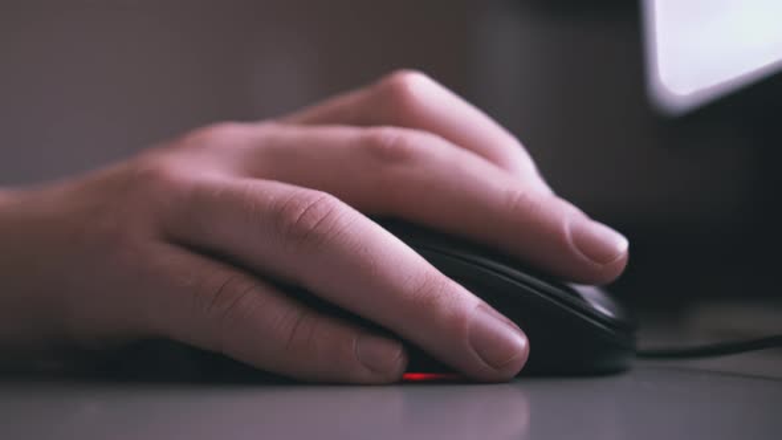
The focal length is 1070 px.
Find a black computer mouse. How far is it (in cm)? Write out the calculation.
Pixel: (480, 272)
Edge pixels: (102, 359), (619, 308)
Size in the image = √((619 − 102)² + (359 − 308)²) = 520 px
Physical size ≈ 11.3 cm
Depth = focal length × physical size / size in the image = 1070 × 11.3 / 520 = 23.3 cm
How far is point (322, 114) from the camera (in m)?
0.29
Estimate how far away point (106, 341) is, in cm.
25.5
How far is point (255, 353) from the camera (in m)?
0.23
